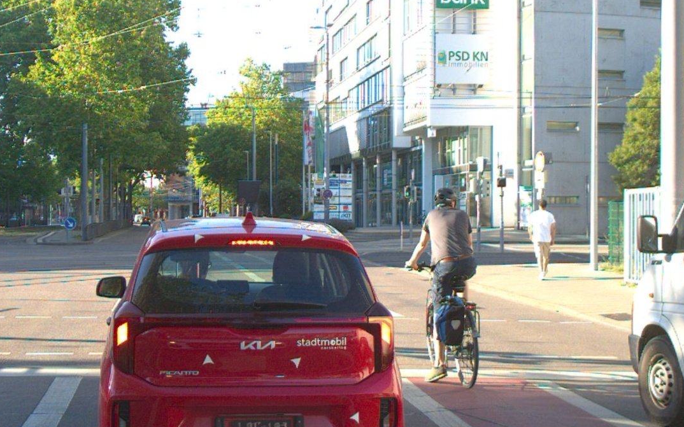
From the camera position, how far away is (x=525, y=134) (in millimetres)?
65469

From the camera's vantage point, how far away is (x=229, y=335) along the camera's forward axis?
5.07 meters

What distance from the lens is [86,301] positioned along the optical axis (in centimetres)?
1773

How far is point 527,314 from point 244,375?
12460 millimetres

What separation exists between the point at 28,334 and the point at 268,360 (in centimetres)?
857

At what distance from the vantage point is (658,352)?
324 inches

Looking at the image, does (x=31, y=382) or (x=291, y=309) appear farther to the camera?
(x=31, y=382)

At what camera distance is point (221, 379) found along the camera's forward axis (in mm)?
5069

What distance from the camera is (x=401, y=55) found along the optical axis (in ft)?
250

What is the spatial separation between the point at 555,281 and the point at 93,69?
44.1 m

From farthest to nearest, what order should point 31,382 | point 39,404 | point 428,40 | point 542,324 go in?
1. point 428,40
2. point 542,324
3. point 31,382
4. point 39,404

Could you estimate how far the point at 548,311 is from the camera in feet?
58.2

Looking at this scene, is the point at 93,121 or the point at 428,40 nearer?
the point at 93,121

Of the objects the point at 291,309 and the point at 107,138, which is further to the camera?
the point at 107,138

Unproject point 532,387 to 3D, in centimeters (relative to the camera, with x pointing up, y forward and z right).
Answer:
(-154, 969, 176)

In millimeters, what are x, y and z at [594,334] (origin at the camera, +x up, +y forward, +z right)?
(-1567, 14243, 3411)

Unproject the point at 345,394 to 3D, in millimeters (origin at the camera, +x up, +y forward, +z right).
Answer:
(-848, 5078, 14)

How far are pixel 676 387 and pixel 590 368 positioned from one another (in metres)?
2.90

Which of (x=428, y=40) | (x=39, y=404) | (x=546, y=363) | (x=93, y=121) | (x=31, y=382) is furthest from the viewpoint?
(x=428, y=40)

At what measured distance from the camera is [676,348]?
8.05m

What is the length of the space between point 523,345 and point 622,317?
183 inches

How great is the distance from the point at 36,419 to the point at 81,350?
150 inches

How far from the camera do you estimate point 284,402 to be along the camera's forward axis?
16.7ft
